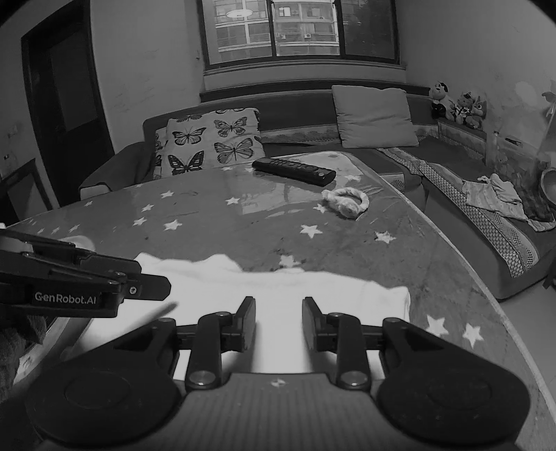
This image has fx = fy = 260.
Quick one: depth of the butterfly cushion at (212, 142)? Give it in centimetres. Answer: 137cm
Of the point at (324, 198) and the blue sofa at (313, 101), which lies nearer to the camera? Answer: the point at (324, 198)
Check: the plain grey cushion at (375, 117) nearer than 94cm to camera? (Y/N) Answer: N
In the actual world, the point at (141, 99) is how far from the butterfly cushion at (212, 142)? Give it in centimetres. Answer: 88cm
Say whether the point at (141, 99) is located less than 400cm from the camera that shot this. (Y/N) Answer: Y
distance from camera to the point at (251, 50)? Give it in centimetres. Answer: 202cm
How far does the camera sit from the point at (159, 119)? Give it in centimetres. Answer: 156cm
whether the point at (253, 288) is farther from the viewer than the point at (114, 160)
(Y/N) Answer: N
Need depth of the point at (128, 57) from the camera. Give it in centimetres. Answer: 133cm
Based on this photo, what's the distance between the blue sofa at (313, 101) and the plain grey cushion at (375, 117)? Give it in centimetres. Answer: 45cm
